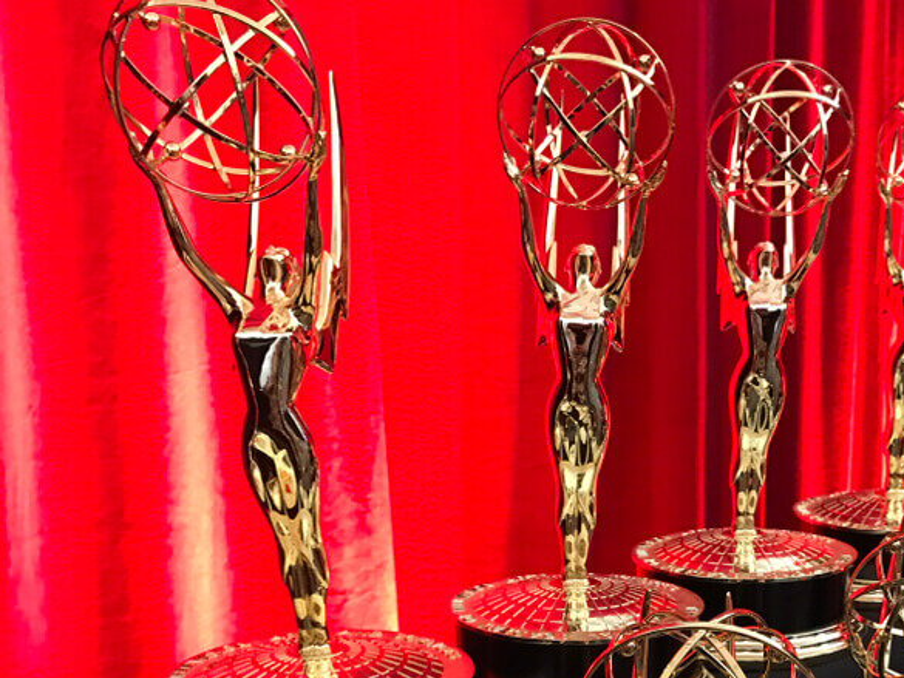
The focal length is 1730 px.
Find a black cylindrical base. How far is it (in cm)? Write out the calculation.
Location: (773, 598)
Opposite edges: (648, 575), (844, 607)
Size in the image = sqrt((844 - 648)^2 + (607 - 575)^2) = 199 px
True size: about 12.2 cm
Distance = focal length * true size / size in the image = 1730 * 12.2 / 199 = 106.1 cm
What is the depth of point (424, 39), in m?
1.24
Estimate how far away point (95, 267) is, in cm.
110.9
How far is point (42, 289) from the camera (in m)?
1.08
